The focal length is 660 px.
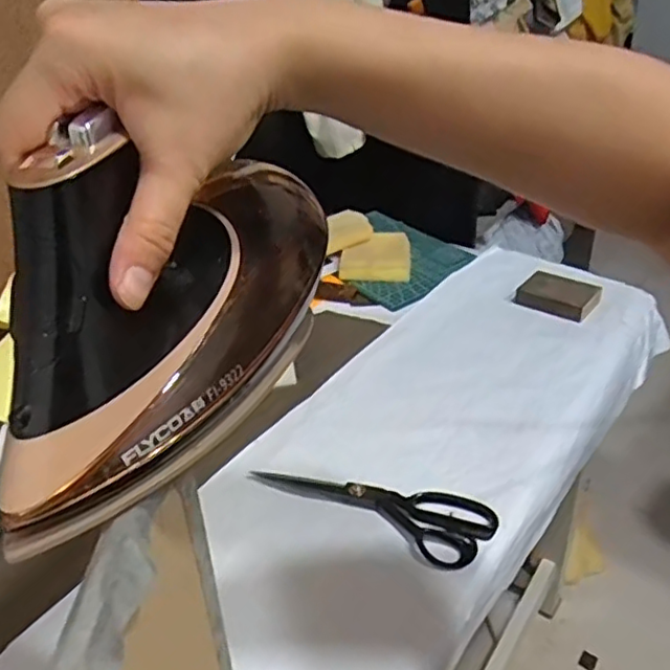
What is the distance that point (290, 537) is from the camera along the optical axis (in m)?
0.637

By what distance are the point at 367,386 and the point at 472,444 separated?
0.158m

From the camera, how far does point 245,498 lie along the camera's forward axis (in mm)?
669

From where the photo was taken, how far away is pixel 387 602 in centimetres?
56.2

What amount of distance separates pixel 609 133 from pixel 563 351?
1.870ft

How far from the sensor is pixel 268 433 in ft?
2.467

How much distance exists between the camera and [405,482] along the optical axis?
67.4 centimetres

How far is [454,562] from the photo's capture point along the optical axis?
1.940 feet

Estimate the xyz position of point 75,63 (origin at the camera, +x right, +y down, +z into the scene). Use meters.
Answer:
(-0.092, -0.096, 0.233)

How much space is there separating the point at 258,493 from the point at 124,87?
1.643 feet

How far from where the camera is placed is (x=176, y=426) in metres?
0.267

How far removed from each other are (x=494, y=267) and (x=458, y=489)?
471 mm

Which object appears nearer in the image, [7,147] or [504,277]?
[7,147]

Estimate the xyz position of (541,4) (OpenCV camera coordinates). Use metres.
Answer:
(0.474, -0.757, 1.507)

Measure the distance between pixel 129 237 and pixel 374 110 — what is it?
0.405 ft

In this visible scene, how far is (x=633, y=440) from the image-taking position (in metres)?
1.681

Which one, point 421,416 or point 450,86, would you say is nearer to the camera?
point 450,86

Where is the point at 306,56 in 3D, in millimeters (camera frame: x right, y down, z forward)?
(-12, -112, 264)

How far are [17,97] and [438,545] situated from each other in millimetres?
505

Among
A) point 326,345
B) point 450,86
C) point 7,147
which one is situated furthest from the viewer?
point 326,345

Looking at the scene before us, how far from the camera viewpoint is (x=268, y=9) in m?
0.257

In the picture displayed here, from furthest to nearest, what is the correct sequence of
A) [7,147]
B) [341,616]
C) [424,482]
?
1. [424,482]
2. [341,616]
3. [7,147]

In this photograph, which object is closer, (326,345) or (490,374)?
(490,374)
